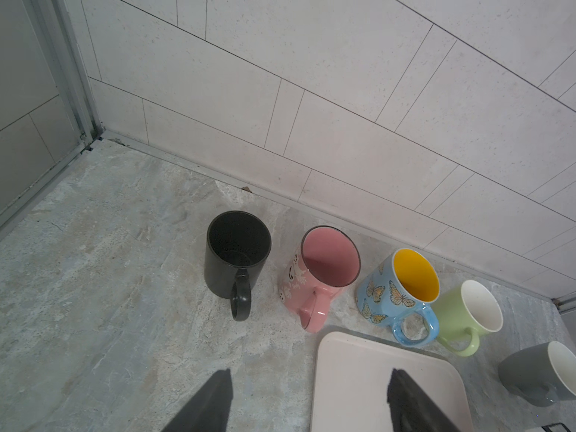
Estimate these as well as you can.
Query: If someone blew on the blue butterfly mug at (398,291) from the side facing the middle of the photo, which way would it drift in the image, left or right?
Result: right
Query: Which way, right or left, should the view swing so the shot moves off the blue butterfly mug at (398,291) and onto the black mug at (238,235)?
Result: left
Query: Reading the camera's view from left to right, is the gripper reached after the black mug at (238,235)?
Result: yes
